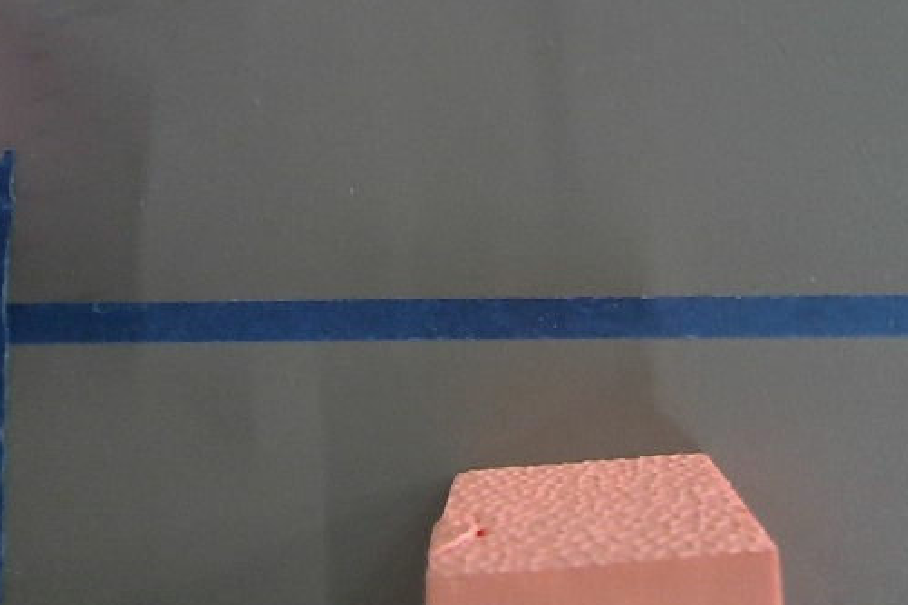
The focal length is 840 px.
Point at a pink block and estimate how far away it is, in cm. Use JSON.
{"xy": [640, 537], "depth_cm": 14.9}
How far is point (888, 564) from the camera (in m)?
0.198
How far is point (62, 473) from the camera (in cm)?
19.8
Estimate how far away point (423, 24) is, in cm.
20.5
